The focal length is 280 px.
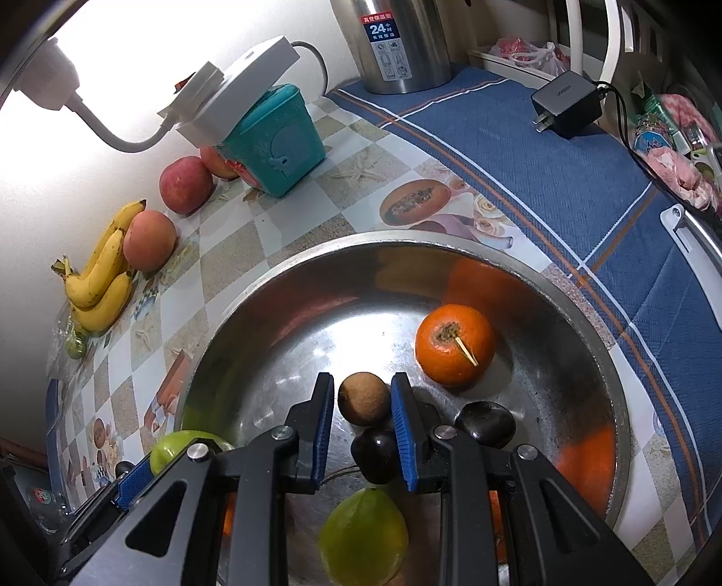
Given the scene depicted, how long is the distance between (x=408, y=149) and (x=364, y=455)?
0.226 m

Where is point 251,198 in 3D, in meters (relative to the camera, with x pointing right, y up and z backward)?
(-0.110, 0.114, -0.251)

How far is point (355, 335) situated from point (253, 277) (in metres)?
0.097

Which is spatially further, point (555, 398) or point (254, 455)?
point (555, 398)

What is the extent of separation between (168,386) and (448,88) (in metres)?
0.434

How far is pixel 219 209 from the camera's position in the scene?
26.4 centimetres

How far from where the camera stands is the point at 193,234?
0.265m

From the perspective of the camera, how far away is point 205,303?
8.13 inches

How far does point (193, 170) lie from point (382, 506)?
1.189 feet

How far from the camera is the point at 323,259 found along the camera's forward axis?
0.144 m

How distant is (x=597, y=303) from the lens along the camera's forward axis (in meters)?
0.114

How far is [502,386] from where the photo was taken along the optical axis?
0.388 ft

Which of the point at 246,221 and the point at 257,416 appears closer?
the point at 257,416

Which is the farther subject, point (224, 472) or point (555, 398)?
point (555, 398)

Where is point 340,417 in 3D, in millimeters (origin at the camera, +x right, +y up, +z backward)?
(-10, -58, -140)

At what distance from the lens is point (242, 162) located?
0.193 metres

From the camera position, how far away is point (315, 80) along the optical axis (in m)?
0.301

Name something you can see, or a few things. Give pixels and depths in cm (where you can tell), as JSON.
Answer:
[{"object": "black charger", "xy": [566, 106]}, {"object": "yellow-green fruit", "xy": [363, 537], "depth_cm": 8.2}, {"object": "dark plum", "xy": [376, 455], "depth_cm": 10.7}, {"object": "bowl", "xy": [316, 257], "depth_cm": 14.4}, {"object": "brown kiwi", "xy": [363, 398], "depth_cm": 11.5}]
